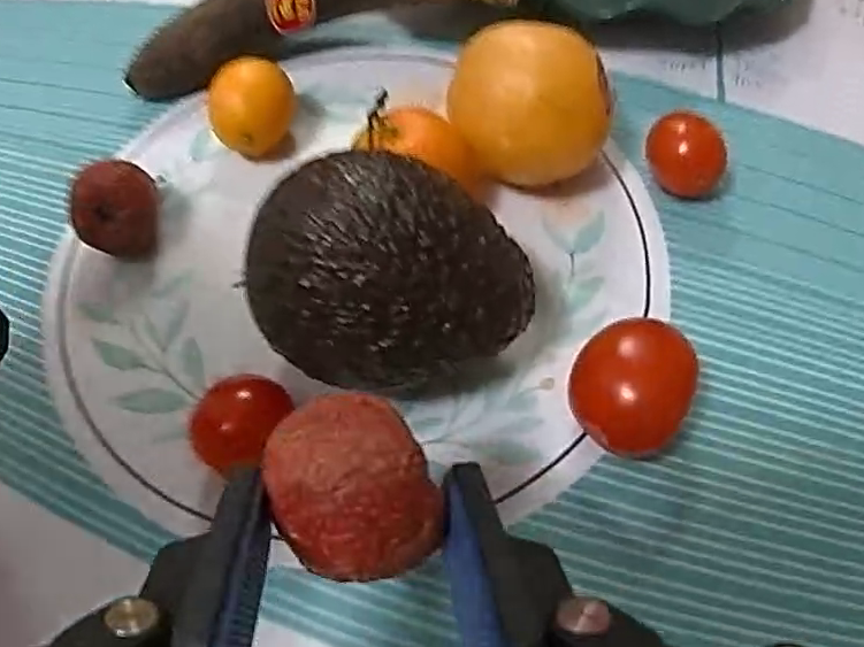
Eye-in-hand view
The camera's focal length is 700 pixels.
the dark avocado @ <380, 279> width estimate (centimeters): 6.2
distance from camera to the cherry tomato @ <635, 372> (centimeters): 15.8
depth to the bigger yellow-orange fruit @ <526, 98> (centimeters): 19.6
